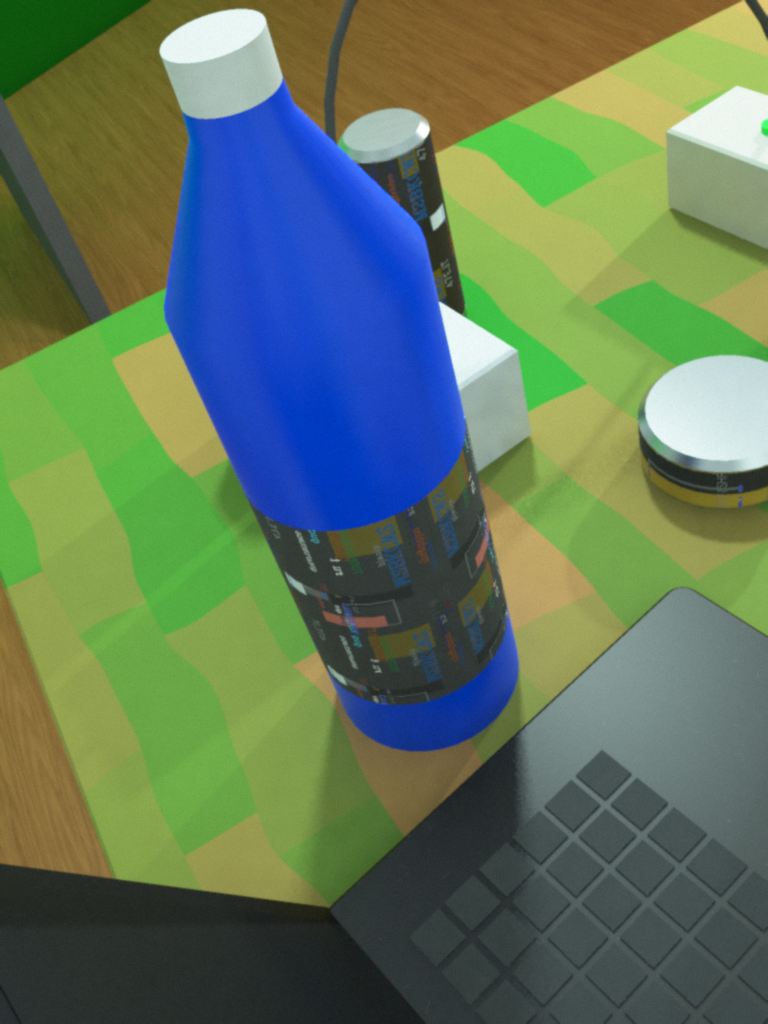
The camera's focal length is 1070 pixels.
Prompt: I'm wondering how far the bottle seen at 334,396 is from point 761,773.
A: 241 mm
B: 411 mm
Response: A

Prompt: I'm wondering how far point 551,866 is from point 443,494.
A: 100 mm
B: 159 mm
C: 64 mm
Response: B

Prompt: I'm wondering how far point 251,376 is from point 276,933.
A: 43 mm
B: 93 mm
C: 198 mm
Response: C

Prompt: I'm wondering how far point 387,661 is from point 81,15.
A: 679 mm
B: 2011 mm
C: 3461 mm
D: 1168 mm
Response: C

